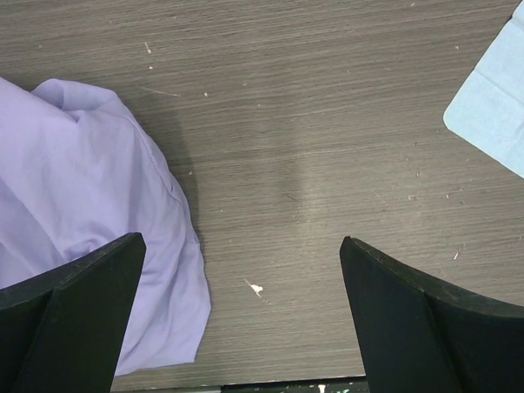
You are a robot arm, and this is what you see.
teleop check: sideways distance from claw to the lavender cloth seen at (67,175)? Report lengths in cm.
left 12.8 centimeters
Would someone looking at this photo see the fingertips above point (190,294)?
yes
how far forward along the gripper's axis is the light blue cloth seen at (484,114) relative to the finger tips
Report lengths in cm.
17.2 centimeters
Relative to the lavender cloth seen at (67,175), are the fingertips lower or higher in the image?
lower
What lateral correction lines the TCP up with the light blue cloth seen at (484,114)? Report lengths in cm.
right 21.5 centimeters
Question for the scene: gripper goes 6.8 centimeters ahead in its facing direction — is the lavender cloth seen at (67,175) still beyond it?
yes
